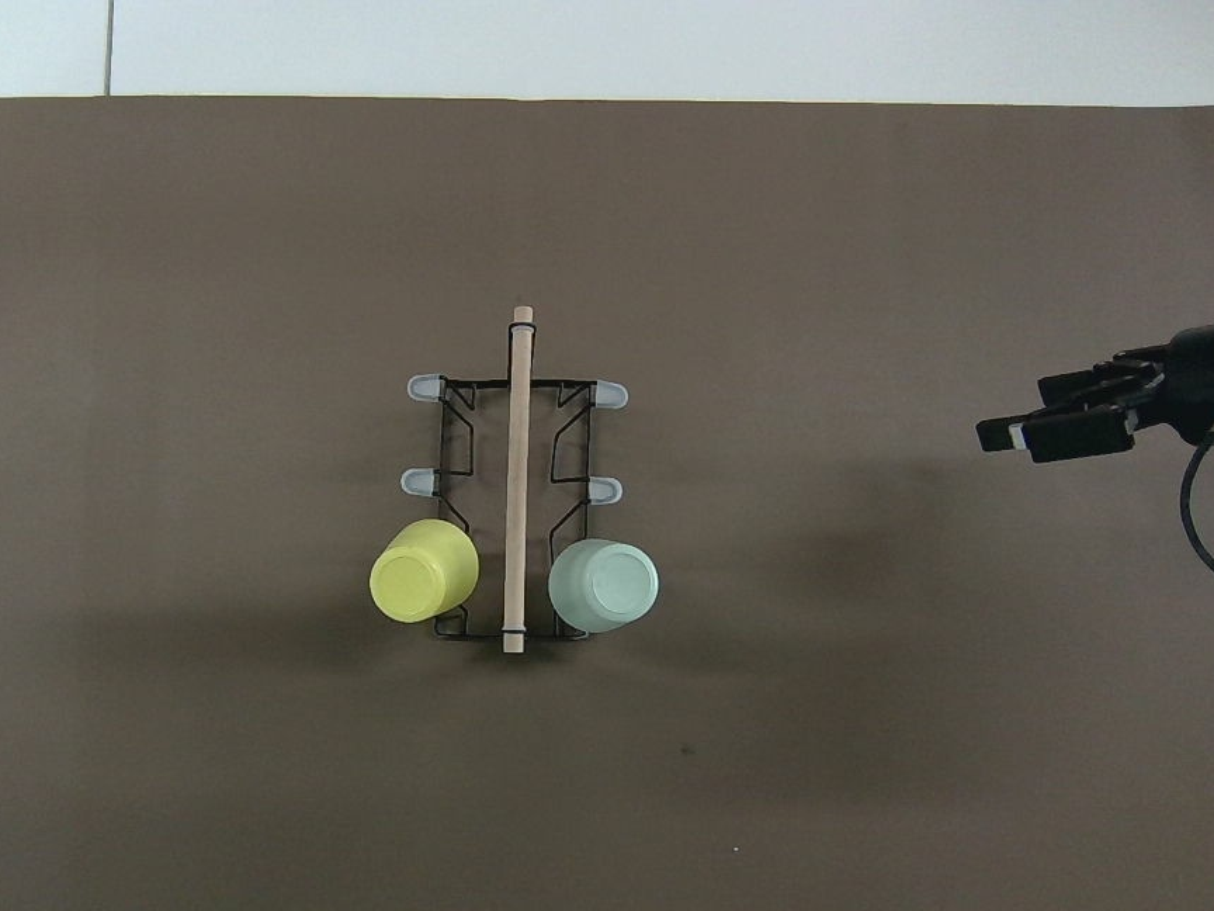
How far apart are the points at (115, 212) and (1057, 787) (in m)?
0.980
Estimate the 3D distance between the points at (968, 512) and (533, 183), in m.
0.491
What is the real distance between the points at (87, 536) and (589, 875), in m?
0.526
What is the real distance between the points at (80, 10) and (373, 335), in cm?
42.2
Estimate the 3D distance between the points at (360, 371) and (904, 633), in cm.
53.6
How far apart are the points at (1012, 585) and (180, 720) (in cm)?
73.8
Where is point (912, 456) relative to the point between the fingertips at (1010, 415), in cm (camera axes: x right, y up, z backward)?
-0.2, -2.1, -16.5
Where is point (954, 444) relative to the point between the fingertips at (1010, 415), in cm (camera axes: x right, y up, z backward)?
3.7, -1.1, -16.7
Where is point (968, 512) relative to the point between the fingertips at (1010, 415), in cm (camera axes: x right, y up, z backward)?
4.3, -7.1, -15.3
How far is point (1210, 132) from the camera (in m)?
0.889
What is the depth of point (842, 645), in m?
0.843
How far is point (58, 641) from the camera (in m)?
0.842
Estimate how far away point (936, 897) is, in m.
0.816
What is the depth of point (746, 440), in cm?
87.1
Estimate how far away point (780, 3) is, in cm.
91.6
